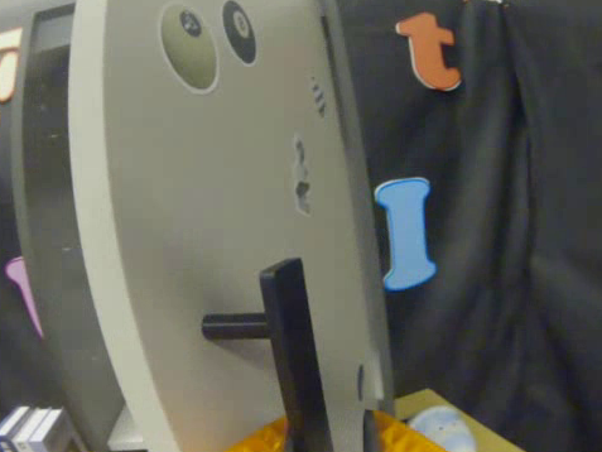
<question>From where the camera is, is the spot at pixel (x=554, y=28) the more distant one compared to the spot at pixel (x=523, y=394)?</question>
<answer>nope</answer>
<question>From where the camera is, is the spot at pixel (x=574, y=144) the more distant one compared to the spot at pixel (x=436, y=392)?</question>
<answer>nope</answer>
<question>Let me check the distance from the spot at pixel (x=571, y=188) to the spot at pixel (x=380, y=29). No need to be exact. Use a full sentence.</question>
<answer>A string stretched from the spot at pixel (x=571, y=188) to the spot at pixel (x=380, y=29) would measure 29 inches.</answer>
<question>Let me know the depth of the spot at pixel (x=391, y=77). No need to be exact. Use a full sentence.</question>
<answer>In camera coordinates, the spot at pixel (x=391, y=77) has a depth of 40 inches.</answer>
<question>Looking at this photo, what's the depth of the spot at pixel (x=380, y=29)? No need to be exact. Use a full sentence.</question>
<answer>From where the picture was taken, the spot at pixel (x=380, y=29) is about 40 inches away.</answer>
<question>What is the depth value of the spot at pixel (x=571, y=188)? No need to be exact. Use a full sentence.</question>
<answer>The depth of the spot at pixel (x=571, y=188) is 38 inches.</answer>
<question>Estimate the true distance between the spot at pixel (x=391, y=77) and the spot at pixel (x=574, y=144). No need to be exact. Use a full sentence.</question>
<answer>From the spot at pixel (x=391, y=77) to the spot at pixel (x=574, y=144) it is 21 inches.</answer>
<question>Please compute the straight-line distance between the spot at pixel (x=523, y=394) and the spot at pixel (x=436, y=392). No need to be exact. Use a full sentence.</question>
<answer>The segment joining the spot at pixel (x=523, y=394) and the spot at pixel (x=436, y=392) has a length of 14 inches.</answer>
